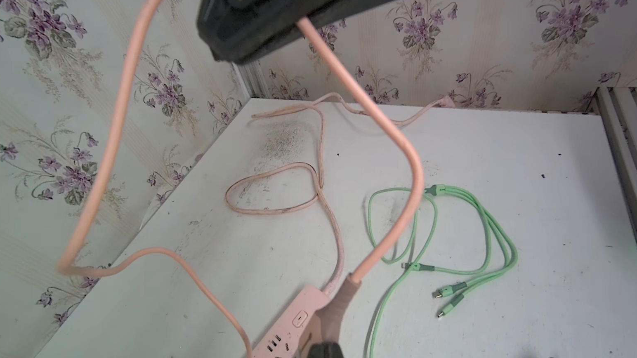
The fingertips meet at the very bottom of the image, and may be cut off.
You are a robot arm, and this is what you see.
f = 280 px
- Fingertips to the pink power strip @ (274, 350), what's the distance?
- Around 24.6 centimetres to the pink power strip @ (274, 350).
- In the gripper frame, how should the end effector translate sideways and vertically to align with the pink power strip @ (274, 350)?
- In the gripper's frame, pointing the fingers straight at the pink power strip @ (274, 350) calls for a shift of 5.8 centimetres left and 19.2 centimetres down.
